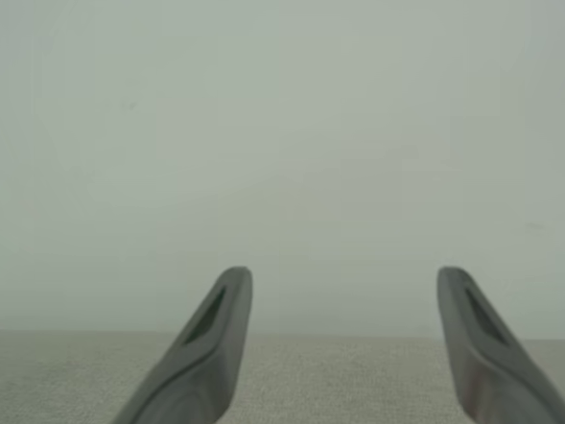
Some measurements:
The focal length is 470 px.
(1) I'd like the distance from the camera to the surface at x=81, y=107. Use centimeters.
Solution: 72 cm
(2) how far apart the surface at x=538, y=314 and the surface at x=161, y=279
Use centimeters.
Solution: 57 cm
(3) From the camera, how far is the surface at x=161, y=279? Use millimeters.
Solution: 760 mm
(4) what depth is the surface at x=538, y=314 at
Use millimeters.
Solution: 624 mm
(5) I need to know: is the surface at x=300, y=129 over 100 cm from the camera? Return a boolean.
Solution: false
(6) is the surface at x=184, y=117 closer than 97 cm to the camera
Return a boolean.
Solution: true
